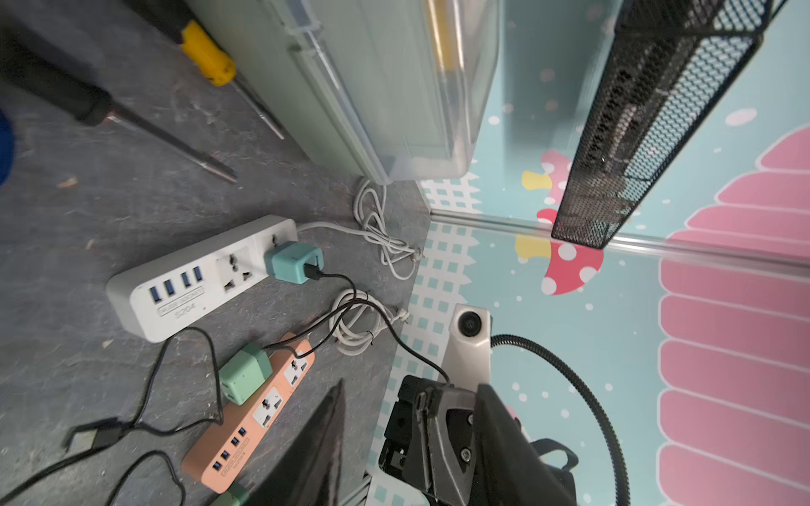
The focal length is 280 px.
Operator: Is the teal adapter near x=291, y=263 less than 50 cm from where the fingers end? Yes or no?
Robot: Yes.
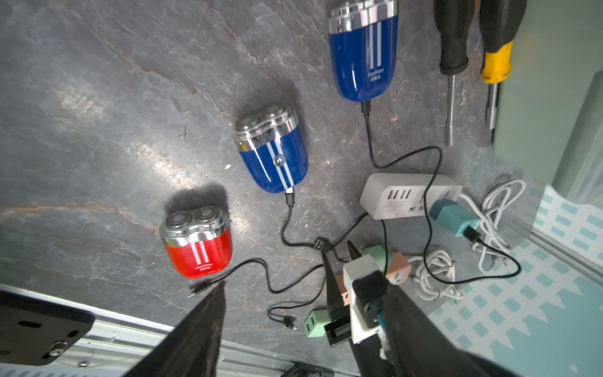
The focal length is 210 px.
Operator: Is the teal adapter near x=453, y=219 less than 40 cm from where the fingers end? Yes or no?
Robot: Yes.
